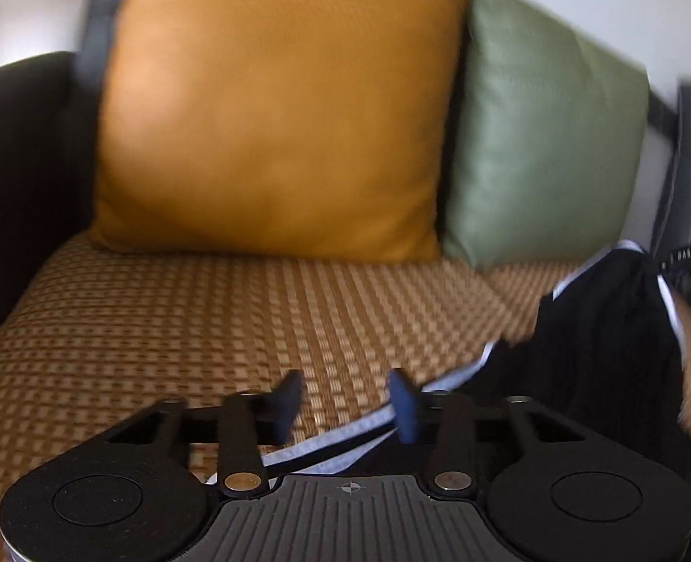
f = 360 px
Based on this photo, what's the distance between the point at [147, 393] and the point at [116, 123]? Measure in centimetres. I'd say 26.2 centimeters.
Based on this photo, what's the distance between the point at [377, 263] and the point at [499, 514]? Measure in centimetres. I'd say 36.5 centimeters.
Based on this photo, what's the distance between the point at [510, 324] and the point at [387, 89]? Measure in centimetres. I'd say 28.0 centimeters.
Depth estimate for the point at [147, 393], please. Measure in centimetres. Roughly 22.4 centimeters.
